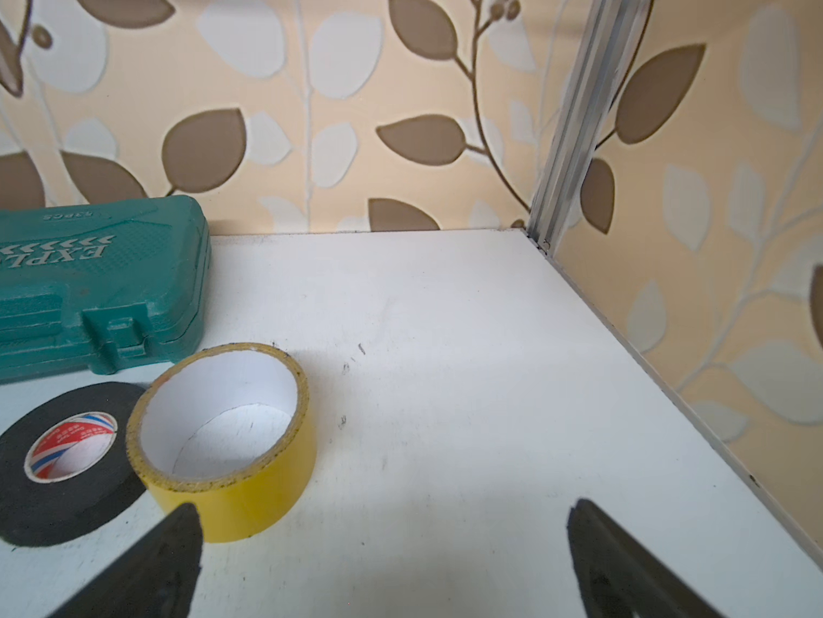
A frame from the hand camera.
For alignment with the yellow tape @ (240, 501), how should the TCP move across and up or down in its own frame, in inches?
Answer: left 2.6, down 2.5
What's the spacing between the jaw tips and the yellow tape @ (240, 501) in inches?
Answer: 4.2
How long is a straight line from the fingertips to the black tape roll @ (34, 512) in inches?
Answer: 7.8
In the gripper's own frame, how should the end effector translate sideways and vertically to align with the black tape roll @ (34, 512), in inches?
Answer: left 6.8, down 3.0
